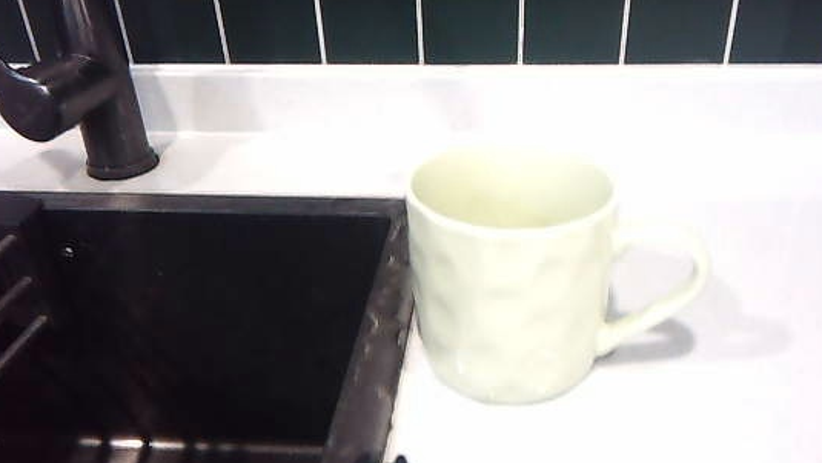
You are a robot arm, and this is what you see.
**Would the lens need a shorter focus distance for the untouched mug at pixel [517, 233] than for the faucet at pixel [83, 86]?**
yes

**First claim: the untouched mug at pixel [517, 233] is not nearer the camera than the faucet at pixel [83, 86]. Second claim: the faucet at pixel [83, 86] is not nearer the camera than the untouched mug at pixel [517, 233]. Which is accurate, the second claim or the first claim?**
the second claim

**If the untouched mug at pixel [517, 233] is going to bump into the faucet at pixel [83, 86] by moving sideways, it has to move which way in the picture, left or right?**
left

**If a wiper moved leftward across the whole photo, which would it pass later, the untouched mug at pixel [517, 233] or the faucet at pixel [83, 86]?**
the faucet

